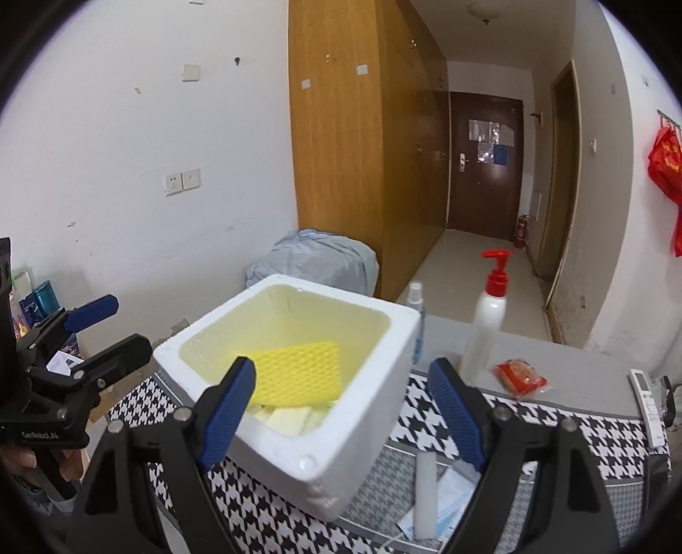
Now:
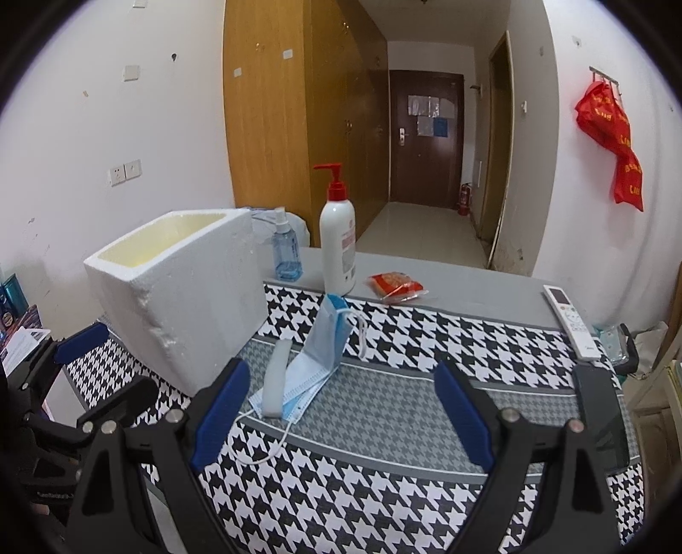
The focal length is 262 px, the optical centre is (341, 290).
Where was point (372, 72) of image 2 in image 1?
[437, 93]
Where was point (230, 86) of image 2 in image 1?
[298, 98]
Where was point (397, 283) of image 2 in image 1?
[525, 377]
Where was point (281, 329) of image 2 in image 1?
[417, 433]
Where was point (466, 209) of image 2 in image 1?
[522, 241]
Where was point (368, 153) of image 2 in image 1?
[433, 179]
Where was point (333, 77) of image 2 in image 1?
[405, 98]
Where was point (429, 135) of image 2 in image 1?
[489, 162]
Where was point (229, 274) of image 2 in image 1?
[392, 399]
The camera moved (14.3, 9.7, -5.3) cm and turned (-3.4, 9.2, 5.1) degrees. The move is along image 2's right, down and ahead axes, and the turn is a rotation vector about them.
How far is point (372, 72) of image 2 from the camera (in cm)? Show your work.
In image 1: (437, 93)
Lens distortion: too large to triangulate
Estimated depth ≈ 207.6 cm
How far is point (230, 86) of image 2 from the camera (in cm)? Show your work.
In image 1: (298, 98)
Lens distortion: too large to triangulate
Estimated depth ≈ 115.3 cm
